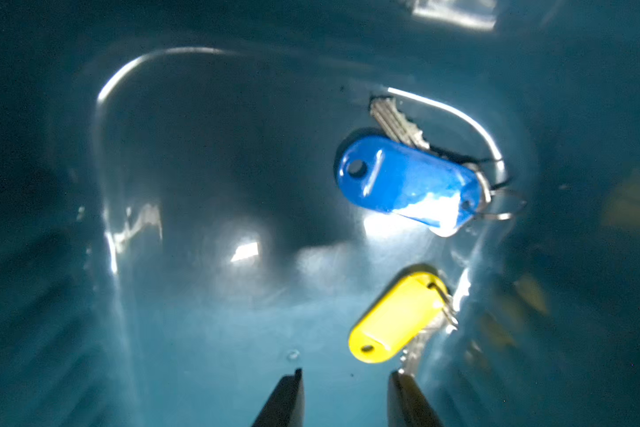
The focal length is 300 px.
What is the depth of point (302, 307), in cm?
11.8
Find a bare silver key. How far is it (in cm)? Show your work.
Position in the image: (392, 120)
Endpoints: (374, 98), (417, 148)
Size in the image = √((417 - 374)² + (148 - 98)²) = 66 px
Real size ≈ 1.9 cm
Depth = focal length × real size / size in the image = 300 × 1.9 / 66 = 8.6 cm
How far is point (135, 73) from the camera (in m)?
0.07
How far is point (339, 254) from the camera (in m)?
0.11
